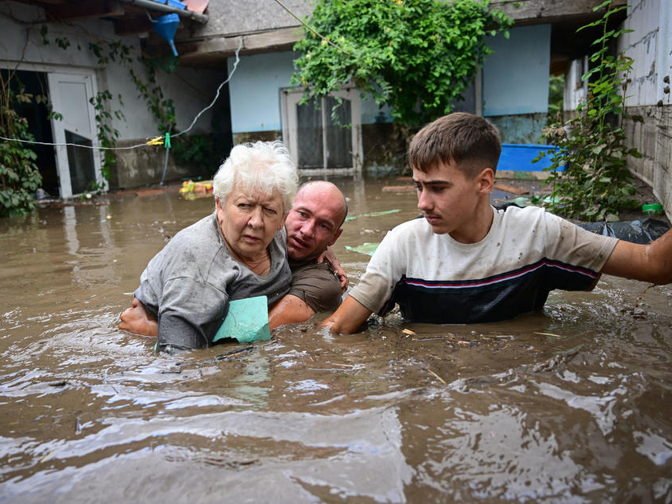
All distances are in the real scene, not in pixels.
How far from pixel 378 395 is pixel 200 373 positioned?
800 millimetres

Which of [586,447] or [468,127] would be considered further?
[468,127]

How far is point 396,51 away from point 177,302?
9.41 metres

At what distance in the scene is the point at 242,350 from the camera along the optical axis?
110 inches

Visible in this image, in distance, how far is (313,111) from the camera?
13841 mm

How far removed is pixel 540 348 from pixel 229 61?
12.7 metres

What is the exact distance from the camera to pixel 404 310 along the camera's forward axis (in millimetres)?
3075

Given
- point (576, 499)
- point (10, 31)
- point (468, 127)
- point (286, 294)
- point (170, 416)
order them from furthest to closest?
point (10, 31), point (286, 294), point (468, 127), point (170, 416), point (576, 499)

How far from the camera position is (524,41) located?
1199 cm

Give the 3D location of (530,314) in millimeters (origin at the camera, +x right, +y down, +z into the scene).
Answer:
(948, 304, 2995)

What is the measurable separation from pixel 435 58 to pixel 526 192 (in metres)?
3.61

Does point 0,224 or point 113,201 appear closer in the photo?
point 0,224

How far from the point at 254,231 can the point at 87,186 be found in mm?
10376

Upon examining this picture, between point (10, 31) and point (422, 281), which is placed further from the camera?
point (10, 31)

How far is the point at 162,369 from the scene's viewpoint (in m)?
2.53

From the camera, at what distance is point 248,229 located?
9.41 ft

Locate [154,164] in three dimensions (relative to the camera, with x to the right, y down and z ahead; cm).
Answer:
(-431, -208, 1390)

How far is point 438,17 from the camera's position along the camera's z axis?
1099cm

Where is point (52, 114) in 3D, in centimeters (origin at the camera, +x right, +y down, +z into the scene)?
(-526, -255, 1071)

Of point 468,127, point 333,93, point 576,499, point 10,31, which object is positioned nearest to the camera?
point 576,499

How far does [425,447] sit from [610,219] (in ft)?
13.8

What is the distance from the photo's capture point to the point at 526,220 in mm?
2677

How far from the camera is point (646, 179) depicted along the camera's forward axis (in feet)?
23.1
